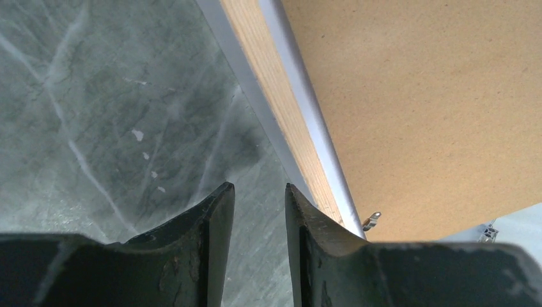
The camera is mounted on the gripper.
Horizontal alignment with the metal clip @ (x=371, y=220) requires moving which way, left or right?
Right

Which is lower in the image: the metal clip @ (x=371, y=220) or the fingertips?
The metal clip @ (x=371, y=220)

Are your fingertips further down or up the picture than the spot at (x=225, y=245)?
Up

